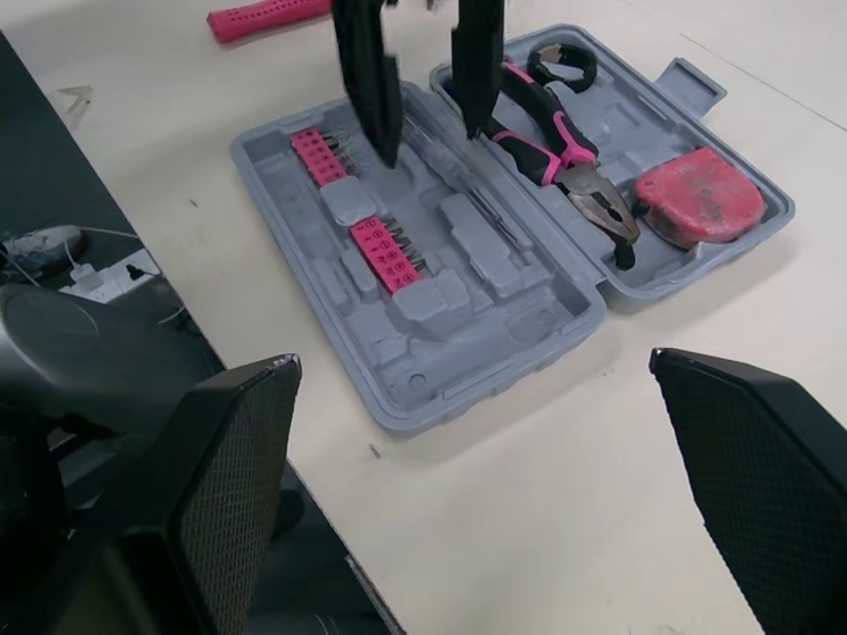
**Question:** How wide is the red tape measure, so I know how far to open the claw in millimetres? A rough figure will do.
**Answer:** 61 millimeters.

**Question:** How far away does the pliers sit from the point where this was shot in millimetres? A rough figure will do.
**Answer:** 304 millimeters.

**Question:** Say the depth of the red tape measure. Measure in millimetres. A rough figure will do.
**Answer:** 276 millimeters.

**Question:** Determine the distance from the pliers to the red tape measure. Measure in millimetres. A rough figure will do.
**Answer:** 83 millimeters.

